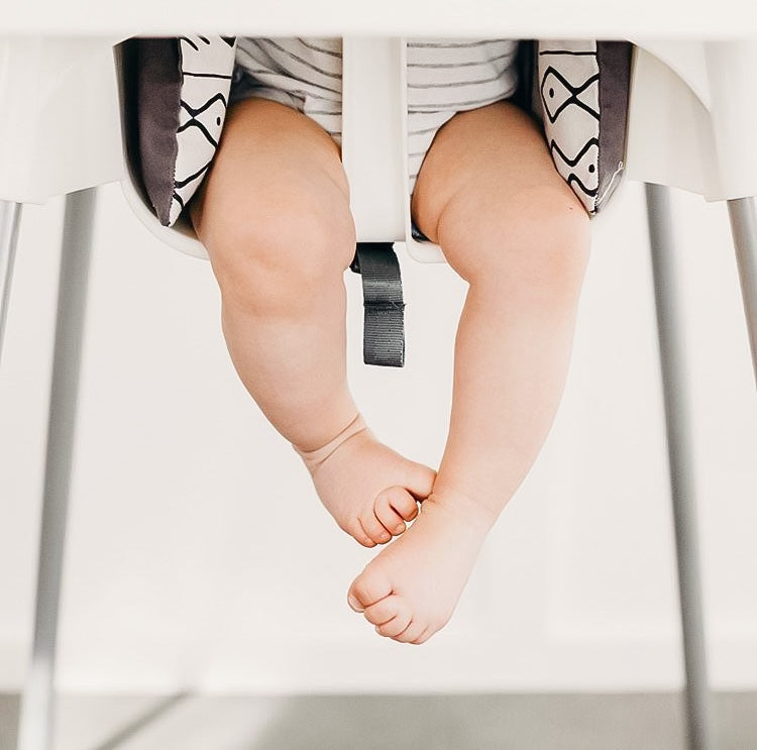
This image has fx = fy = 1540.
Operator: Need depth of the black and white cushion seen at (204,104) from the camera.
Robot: About 36.1in
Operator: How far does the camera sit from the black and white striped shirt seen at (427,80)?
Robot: About 37.9in
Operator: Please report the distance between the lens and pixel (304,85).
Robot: About 38.3in
